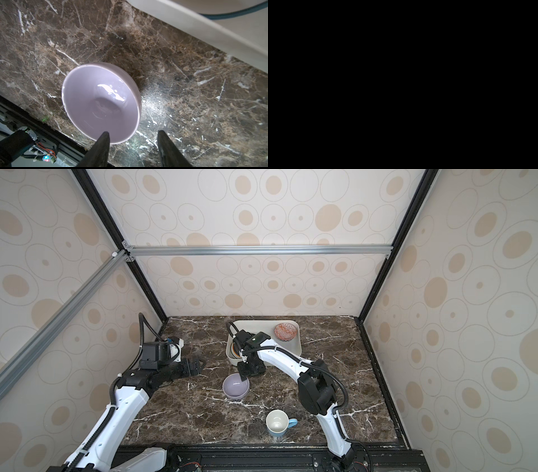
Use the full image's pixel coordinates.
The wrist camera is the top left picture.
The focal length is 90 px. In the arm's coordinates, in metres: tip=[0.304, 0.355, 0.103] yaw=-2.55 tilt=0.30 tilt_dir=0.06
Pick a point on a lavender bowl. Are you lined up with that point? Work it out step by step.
Lavender bowl: at (100, 101)
Spot straight below the gripper: (138, 120)
Error right in the picture ≈ -0.083 m
Error up in the picture ≈ -0.008 m, ignoring height (the point only appears above the landing spot because of the viewpoint)
Picture right, in the arm's axes = (cos(yaw), sin(yaw)) = (cos(-2.55), sin(-2.55)) = (-0.830, -0.558)
Picture up, in the arm's axes = (-sin(yaw), cos(yaw)) = (0.558, -0.830)
Move = error right · picture right + error up · picture up = -0.083 · (-0.830, -0.558) + (-0.008) · (0.558, -0.830) = (0.064, 0.053) m
New position = tip + move = (0.304, 0.355) + (0.064, 0.053) = (0.368, 0.408) m
Length of the move = √(0.064² + 0.053²) = 0.083 m
Lined up (within 0.02 m)? 0.083 ≥ 0.02, so no
